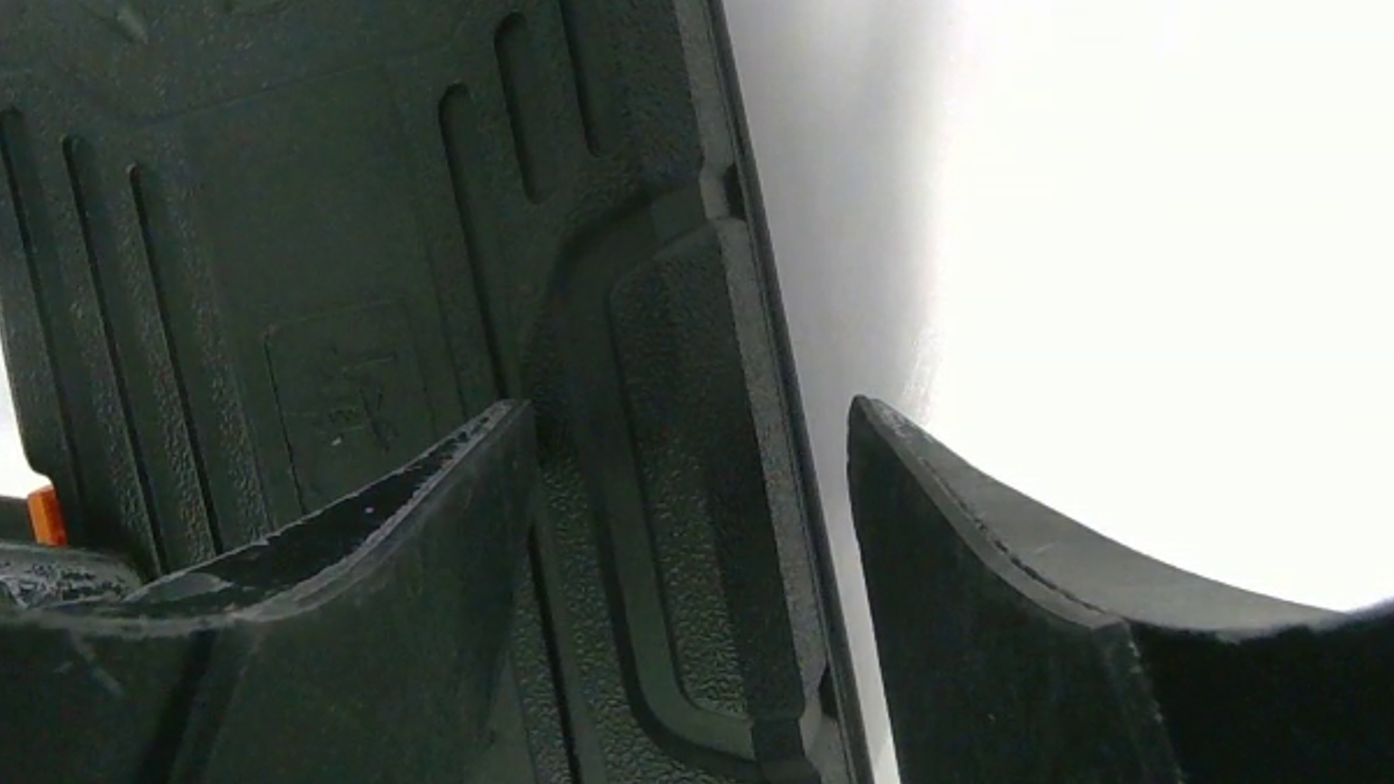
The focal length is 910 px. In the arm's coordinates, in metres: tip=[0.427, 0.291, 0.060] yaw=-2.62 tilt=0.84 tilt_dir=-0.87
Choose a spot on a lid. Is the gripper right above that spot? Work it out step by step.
Lid: at (284, 151)
Where the gripper would land: (682, 422)
Offset right in the image ≈ -0.069 m
Offset up in the image ≈ 0.046 m
Image right, in the arm's axes = (cos(yaw), sin(yaw)) = (cos(-2.62), sin(-2.62)) = (-0.867, -0.498)
Image up, in the arm's axes = (-sin(yaw), cos(yaw)) = (0.498, -0.867)
Move = offset right × image right + offset up × image up = -0.069 × (-0.867, -0.498) + 0.046 × (0.498, -0.867) = (0.083, -0.006) m
Target = tip + move = (0.427, 0.291) + (0.083, -0.006) = (0.510, 0.285) m
Distance to move = √(0.083² + (-0.006)²) = 0.083 m
Lined up (within 0.02 m)? 0.083 ≥ 0.02, so no
